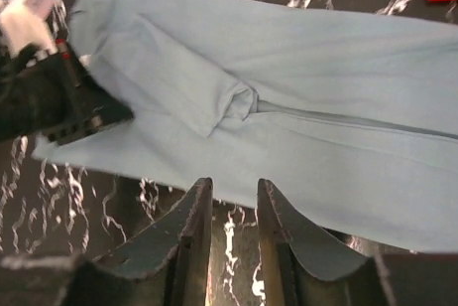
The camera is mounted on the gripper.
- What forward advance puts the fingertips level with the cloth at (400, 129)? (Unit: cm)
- Estimated 18.7 cm.
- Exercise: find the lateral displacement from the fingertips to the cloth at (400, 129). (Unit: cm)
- Roughly 17.3 cm to the right for the cloth at (400, 129).
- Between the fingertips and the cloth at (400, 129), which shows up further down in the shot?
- In the shot, the fingertips appear further down.
